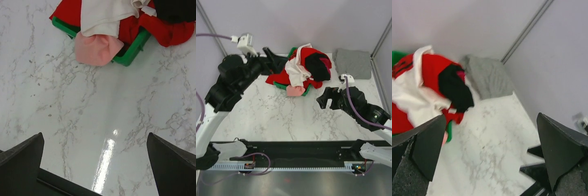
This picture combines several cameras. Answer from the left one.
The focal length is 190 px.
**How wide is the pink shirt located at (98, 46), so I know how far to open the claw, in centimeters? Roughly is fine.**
Around 6 cm across.

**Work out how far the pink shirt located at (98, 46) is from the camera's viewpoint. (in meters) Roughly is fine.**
It's about 0.39 m away.

